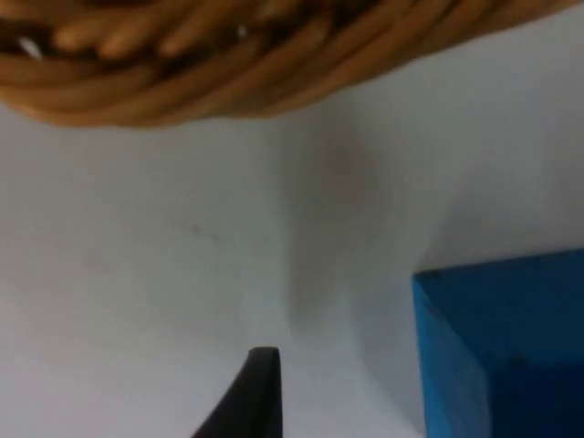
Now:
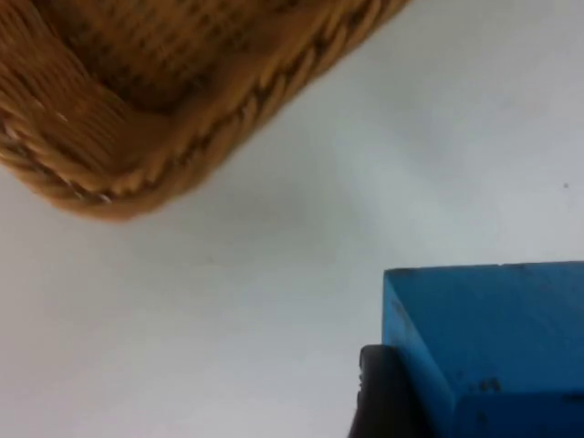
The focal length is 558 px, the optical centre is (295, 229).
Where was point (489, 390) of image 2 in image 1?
on the gripper
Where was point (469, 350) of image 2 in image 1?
on the gripper
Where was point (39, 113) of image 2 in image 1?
out of view
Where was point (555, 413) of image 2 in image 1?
on the gripper
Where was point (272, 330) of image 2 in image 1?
hidden
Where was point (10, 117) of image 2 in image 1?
out of view
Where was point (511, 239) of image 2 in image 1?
out of view
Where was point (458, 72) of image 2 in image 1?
out of view
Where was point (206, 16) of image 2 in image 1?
out of view
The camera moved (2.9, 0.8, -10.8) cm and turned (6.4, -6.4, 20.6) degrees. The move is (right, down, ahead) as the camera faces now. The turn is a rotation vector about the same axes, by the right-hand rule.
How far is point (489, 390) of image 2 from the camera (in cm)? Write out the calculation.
In image 1: it moves with the camera, so can't triangulate
Depth ≈ 7.9 cm
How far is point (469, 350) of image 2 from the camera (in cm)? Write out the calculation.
In image 1: it moves with the camera, so can't triangulate
Depth ≈ 8.9 cm
